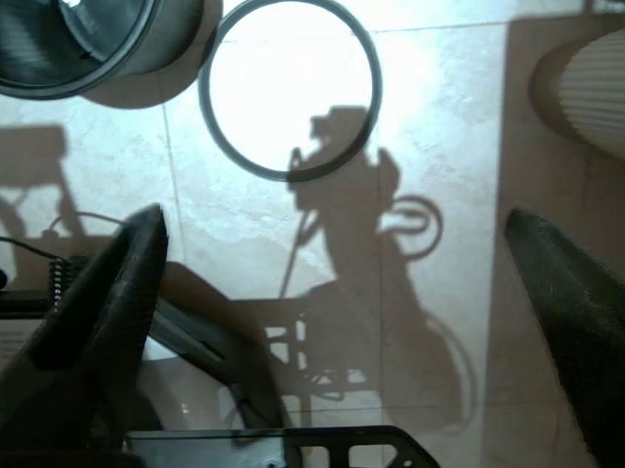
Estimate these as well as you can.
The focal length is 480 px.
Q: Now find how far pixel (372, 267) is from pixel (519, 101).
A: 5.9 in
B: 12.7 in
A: B
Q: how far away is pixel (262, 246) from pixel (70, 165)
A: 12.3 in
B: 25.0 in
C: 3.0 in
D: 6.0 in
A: A
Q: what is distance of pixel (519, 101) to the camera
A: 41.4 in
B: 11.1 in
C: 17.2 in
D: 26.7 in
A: D
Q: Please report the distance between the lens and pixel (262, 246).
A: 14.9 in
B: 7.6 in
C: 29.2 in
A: C
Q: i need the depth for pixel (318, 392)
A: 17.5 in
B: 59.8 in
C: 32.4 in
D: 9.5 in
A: C
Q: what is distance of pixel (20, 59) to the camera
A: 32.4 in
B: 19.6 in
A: B
